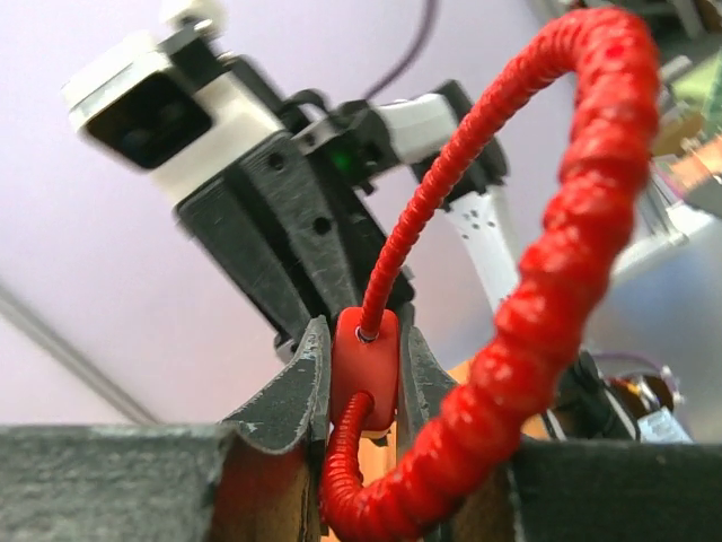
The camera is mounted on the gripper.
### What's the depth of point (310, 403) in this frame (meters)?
0.088

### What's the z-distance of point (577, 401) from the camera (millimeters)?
540

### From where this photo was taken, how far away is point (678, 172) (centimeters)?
167.4

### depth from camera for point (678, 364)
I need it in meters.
0.583

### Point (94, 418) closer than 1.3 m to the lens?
Yes

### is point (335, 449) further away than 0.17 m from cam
No

